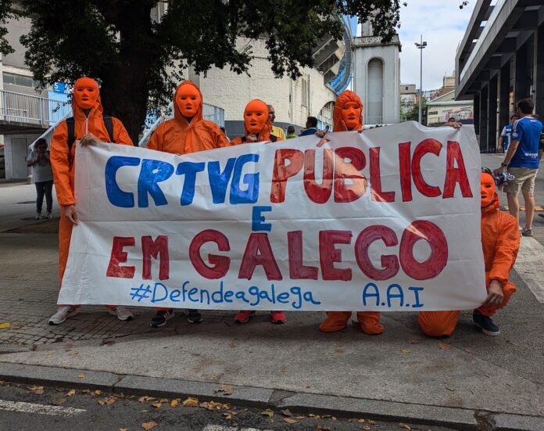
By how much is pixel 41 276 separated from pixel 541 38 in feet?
83.7

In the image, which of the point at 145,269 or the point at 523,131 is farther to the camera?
the point at 523,131

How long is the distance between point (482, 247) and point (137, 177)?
2.82 meters

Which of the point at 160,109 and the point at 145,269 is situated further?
the point at 160,109

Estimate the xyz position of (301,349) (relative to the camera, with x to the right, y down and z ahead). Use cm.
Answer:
(22, 101, 400)

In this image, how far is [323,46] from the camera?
38.4m

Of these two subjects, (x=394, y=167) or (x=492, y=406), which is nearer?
(x=492, y=406)

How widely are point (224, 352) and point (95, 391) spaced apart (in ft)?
3.13

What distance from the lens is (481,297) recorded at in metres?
3.82

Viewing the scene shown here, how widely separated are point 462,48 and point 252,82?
82.4ft

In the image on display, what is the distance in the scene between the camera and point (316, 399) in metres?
3.20

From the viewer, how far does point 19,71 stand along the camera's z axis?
2822 cm

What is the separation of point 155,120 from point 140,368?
1553 centimetres

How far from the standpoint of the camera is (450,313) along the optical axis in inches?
159

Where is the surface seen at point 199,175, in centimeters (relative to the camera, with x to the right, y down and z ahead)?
(-59, -33, 432)

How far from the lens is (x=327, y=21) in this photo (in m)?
10.1

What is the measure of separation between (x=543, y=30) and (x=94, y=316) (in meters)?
25.8

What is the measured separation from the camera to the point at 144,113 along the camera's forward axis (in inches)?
357

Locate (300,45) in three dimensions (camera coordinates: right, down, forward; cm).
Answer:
(54, -320, 996)

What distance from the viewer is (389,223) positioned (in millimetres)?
3939

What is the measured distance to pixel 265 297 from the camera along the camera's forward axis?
4.09 meters

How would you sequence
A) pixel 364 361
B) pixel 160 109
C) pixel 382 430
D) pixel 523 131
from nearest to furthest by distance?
1. pixel 382 430
2. pixel 364 361
3. pixel 523 131
4. pixel 160 109

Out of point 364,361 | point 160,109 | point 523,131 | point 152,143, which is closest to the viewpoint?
point 364,361
